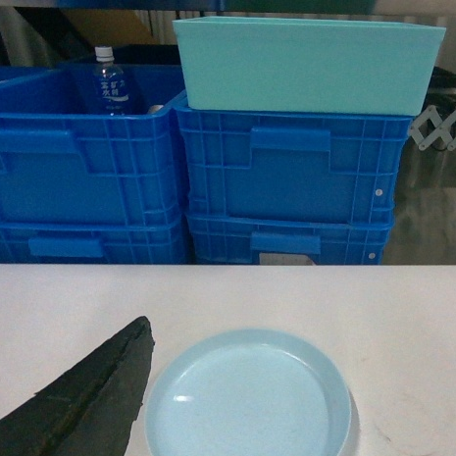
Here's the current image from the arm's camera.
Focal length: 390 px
**In the wrist-mounted camera's frame, is an up or a down shift needed to point at the teal plain-walled bin?
1: up 2: down**
1

**Am I, at my fingertips, closer than 0.38 metres to the blue tray?
1: Yes 2: No**
1

**how far in front of the tool tip is the teal plain-walled bin, along the approach
1: 0.206 metres 2: 0.099 metres 3: 0.432 metres**
3

